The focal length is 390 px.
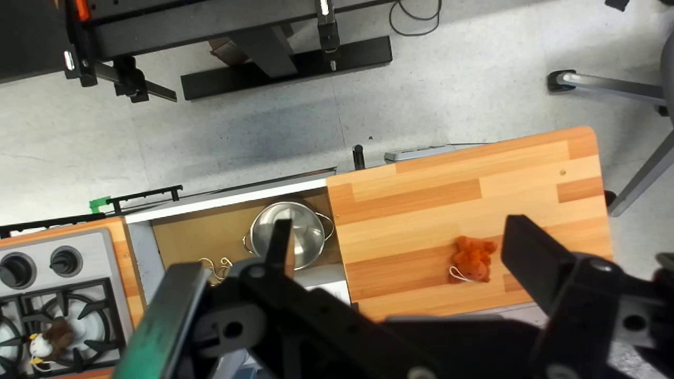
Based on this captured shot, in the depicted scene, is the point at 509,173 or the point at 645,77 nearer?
the point at 509,173

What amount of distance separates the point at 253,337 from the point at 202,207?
528 mm

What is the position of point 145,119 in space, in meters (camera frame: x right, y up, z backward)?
(-0.567, 0.207, -1.152)

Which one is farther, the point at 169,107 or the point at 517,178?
the point at 169,107

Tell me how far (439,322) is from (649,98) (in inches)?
44.27

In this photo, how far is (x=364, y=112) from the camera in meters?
1.120

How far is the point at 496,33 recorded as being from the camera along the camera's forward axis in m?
1.072

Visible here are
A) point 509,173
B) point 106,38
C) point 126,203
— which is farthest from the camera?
point 126,203

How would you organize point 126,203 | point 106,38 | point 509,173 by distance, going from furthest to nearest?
point 126,203 → point 509,173 → point 106,38

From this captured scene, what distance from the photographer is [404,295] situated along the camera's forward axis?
59.1 centimetres

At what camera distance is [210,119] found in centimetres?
114.5

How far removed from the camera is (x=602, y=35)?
41.72 inches

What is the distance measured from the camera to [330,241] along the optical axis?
0.648 meters

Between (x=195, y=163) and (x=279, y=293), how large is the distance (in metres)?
1.141

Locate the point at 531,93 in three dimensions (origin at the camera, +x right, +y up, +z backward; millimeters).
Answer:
(545, 267, -1077)

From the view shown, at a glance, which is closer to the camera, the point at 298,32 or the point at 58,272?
the point at 58,272

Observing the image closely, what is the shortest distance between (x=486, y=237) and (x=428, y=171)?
13.3 centimetres

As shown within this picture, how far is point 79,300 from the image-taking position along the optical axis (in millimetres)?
591

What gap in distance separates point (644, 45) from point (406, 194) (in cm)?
97.1

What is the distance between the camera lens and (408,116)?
3.644 feet

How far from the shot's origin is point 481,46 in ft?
3.533

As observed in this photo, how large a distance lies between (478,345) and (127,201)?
1145 millimetres

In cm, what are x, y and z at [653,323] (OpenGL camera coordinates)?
(9.2, -3.9, -11.2)
